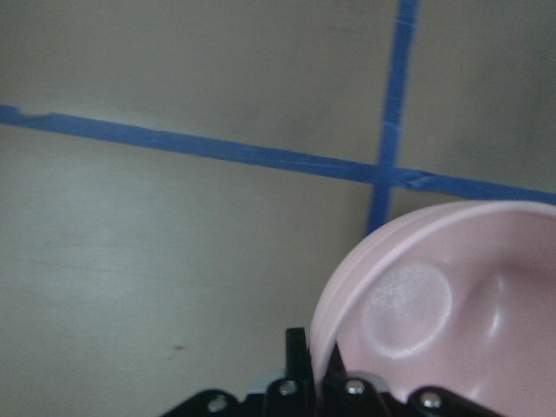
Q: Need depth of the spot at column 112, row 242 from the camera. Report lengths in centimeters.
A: 21.4 centimeters
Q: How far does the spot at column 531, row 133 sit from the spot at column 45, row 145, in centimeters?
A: 25.0 centimeters
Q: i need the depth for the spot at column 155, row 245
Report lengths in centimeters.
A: 21.4 centimeters
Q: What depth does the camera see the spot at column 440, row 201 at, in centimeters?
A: 21.0 centimeters
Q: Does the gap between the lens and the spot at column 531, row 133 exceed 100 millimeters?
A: Yes
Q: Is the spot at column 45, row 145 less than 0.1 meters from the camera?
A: No
